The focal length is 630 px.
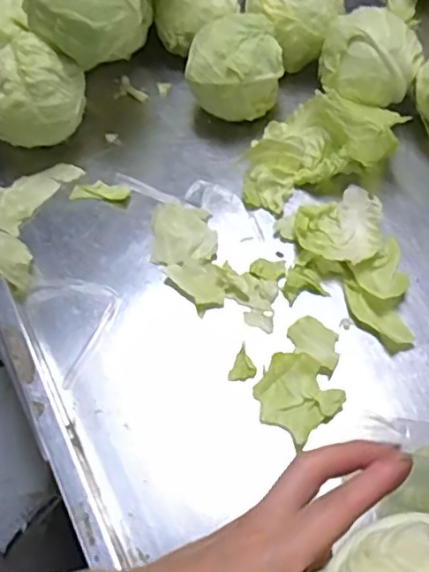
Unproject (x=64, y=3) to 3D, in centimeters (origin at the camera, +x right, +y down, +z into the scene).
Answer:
(-15.1, -28.8, 64.2)

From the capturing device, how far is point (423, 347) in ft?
1.963

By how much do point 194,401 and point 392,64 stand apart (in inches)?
16.41

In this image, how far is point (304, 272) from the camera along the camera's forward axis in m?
0.641

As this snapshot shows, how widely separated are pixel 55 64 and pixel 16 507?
1.001m

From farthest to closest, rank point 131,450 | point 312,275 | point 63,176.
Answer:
1. point 63,176
2. point 312,275
3. point 131,450

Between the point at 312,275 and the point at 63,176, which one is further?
the point at 63,176

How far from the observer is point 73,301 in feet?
2.133

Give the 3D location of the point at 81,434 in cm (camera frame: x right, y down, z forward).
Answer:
(-11.8, 13.2, 57.7)

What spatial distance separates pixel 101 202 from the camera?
0.714m

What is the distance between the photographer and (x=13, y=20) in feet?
2.429

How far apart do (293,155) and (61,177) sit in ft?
0.881

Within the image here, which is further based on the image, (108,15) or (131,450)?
(108,15)

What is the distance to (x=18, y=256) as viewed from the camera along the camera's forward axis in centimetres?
65.3

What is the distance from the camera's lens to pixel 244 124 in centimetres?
75.2

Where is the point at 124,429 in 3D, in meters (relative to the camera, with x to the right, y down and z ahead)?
(-0.081, 0.129, 0.581)

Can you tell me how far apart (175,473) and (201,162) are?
362 millimetres

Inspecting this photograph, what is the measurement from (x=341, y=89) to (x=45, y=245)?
37.4 centimetres

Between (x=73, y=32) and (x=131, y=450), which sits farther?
(x=73, y=32)

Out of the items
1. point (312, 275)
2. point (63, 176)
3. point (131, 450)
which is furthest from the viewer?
point (63, 176)

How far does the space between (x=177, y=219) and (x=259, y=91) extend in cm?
17.7

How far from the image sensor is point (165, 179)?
0.733 meters

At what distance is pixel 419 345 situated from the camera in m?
0.600
